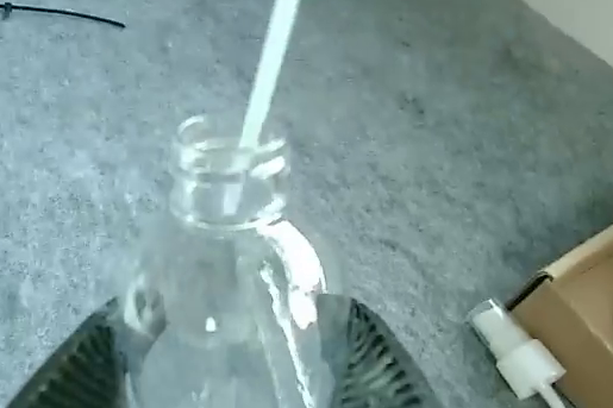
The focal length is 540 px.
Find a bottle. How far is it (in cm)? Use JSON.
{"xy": [231, 383], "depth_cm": 11.4}
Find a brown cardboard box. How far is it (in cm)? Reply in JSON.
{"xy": [569, 306], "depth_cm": 22.3}
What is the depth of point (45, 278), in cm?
23.9
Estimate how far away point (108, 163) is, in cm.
28.5
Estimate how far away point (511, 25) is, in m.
0.440
